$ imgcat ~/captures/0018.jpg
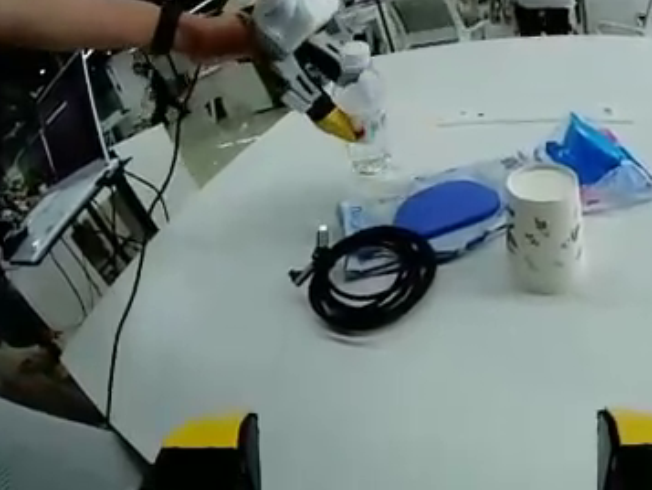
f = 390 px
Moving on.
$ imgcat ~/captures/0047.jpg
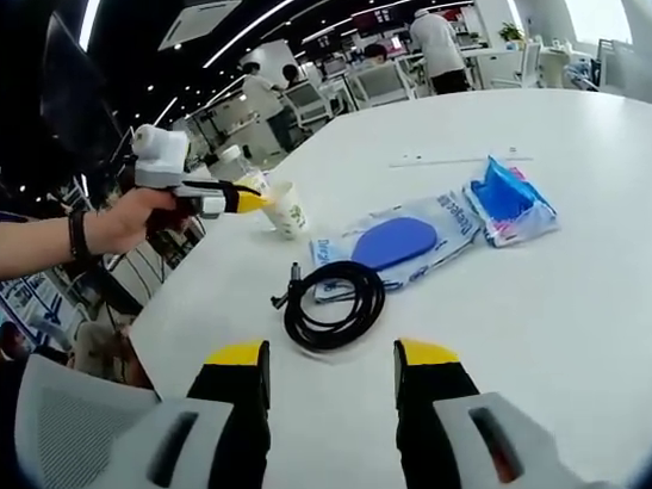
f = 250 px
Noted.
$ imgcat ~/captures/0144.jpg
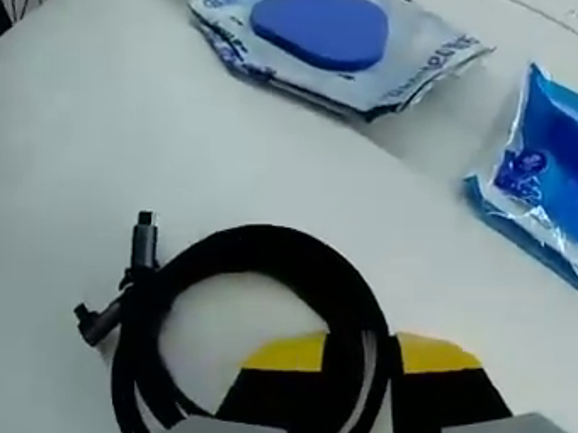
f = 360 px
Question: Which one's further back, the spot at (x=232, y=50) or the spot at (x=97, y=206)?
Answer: The spot at (x=232, y=50).

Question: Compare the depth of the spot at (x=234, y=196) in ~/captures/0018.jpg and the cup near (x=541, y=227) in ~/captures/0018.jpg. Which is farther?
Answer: The spot at (x=234, y=196) in ~/captures/0018.jpg.

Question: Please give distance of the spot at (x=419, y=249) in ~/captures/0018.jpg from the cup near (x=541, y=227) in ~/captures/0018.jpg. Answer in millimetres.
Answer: 111 mm.

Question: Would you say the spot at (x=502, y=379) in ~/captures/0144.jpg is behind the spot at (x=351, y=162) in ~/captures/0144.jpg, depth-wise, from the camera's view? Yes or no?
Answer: No.

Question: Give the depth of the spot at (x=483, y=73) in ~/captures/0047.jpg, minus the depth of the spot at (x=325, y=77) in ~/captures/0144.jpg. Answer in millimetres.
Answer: 1606 mm.

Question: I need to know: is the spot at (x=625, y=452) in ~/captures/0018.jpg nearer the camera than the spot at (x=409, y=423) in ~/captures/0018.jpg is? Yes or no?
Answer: Yes.

